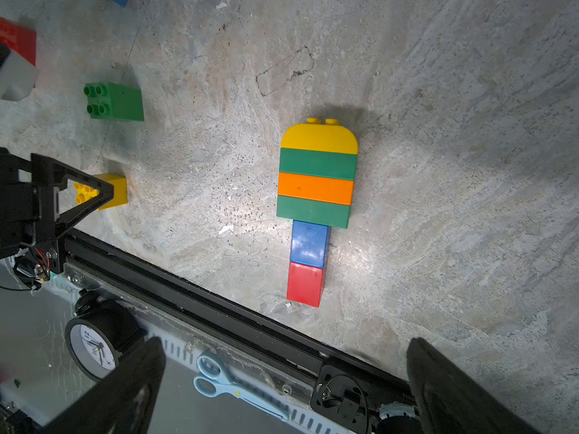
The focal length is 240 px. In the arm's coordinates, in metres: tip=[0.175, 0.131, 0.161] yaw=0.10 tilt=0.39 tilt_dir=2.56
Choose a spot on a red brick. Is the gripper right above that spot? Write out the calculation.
Red brick: pixel (17, 39)
Going straight down, the gripper lands at: (328, 242)
Error right in the image ≈ -0.380 m
Error up in the image ≈ 0.193 m
Image right, in the arm's axes = (cos(yaw), sin(yaw)) = (cos(0.10), sin(0.10)) = (0.995, 0.100)
Image up, in the arm's axes = (-sin(yaw), cos(yaw)) = (-0.100, 0.995)
Move = error right × image right + error up × image up = -0.380 × (0.995, 0.100) + 0.193 × (-0.100, 0.995) = (-0.397, 0.154) m
Goal = tip + move = (0.175, 0.131) + (-0.397, 0.154) = (-0.222, 0.285) m
Length of the move = √((-0.397)² + 0.154²) = 0.426 m
Lined up (within 0.02 m)? 0.426 ≥ 0.02, so no
